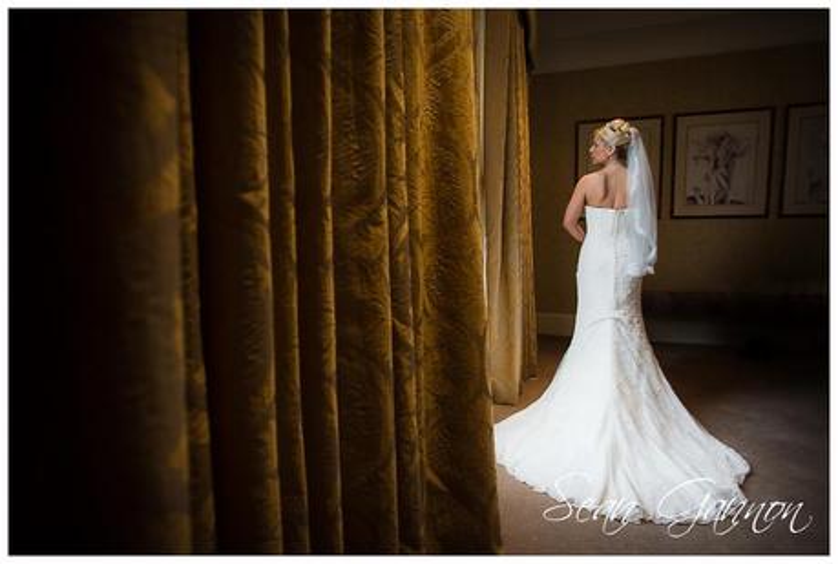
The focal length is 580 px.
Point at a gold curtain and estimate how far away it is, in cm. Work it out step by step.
Pixel: (249, 283)
Opposite edges: (219, 13), (274, 550)
Size in pixels = sqrt((274 - 219)**2 + (550 - 13)**2) = 540 px
True size ~ 180.0 cm
Depth = focal length * true size / size in pixels = 580 * 180.0 / 540 = 193.3 cm
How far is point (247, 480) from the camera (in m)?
1.983
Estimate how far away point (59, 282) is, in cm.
159.2
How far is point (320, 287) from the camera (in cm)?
218.4
